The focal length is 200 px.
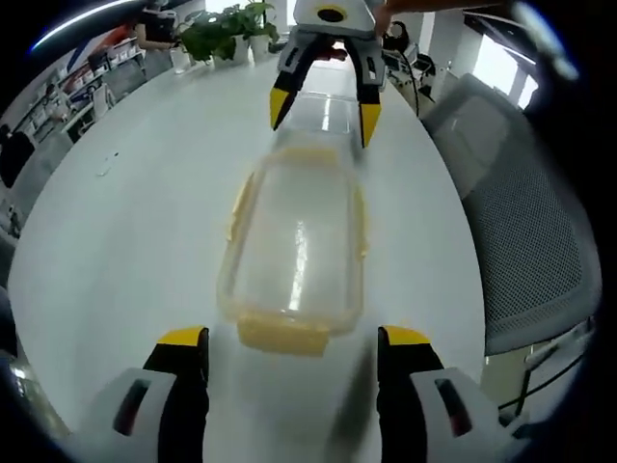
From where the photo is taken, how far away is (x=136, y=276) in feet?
0.48

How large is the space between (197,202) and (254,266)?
9.8 centimetres

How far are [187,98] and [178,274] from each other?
45.4 cm

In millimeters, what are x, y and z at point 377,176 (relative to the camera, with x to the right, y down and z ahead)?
(84, -65, 215)

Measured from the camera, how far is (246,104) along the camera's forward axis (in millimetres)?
308

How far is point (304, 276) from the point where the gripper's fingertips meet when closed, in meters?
0.04

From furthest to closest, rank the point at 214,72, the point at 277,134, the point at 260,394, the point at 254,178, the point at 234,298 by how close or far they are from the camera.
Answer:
1. the point at 214,72
2. the point at 277,134
3. the point at 254,178
4. the point at 234,298
5. the point at 260,394

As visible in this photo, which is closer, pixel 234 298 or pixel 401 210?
pixel 234 298

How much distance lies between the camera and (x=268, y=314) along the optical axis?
5.49 inches

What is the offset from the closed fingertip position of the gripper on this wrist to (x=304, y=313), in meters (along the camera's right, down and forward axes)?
(0.003, 0.007, 0.017)

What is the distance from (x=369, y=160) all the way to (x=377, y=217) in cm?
8.6

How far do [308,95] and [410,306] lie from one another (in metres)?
0.39

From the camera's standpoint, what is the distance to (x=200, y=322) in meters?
0.13

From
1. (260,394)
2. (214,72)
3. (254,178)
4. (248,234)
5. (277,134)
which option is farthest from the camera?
(214,72)

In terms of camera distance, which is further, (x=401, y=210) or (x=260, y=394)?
(x=401, y=210)

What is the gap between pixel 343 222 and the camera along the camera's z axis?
0.18 meters

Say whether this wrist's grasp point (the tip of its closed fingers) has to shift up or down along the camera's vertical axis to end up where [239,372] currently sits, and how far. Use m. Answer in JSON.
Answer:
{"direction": "down", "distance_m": 0.049}

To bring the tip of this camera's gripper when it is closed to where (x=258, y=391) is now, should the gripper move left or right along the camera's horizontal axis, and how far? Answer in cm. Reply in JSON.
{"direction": "left", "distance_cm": 2.8}

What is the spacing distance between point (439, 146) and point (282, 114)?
0.992ft

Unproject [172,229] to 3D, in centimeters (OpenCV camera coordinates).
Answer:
(-13.1, -0.5, 17.4)

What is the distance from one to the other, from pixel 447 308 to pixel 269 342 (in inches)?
6.05

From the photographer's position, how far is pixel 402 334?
3.58 inches

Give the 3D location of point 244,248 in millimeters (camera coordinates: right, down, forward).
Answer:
(-49, 12, 166)

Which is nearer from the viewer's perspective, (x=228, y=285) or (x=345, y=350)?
(x=345, y=350)

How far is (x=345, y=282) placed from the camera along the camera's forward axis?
6.05 inches

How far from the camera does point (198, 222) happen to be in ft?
0.59

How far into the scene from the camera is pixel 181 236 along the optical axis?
17.0cm
